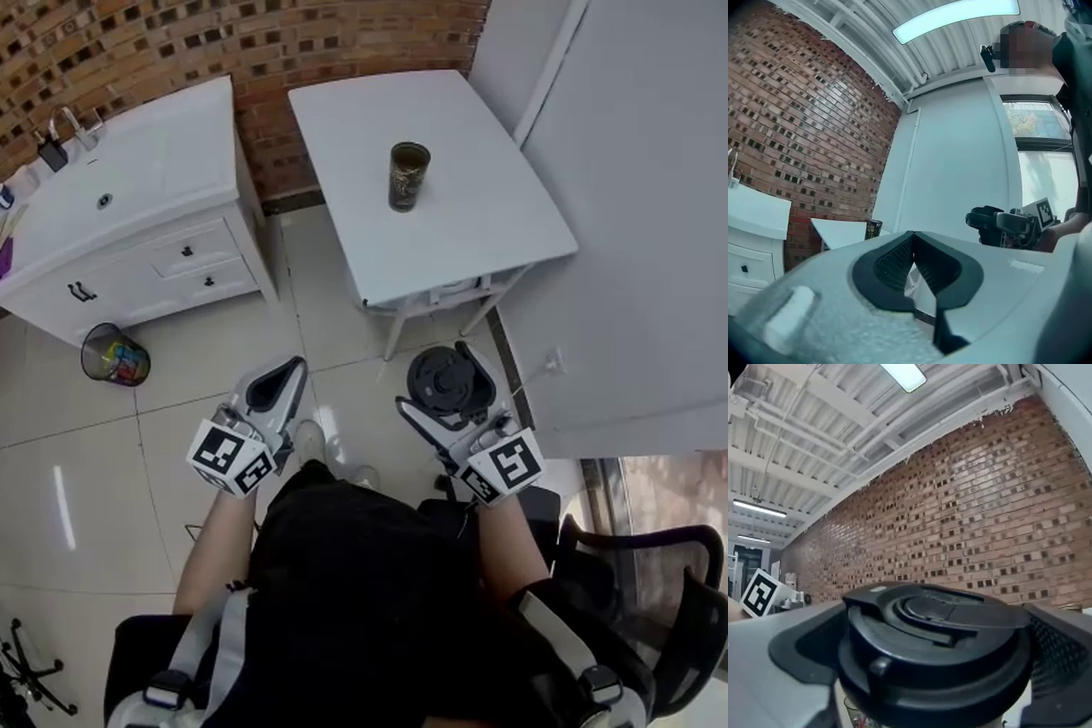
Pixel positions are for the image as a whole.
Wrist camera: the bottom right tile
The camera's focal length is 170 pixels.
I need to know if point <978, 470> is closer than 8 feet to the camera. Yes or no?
yes
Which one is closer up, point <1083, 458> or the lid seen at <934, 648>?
the lid seen at <934, 648>
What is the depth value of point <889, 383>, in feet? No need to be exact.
4 feet
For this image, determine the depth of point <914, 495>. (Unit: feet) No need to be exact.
5 feet
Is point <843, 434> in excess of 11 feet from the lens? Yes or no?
no
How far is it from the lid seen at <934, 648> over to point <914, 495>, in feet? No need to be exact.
5 feet
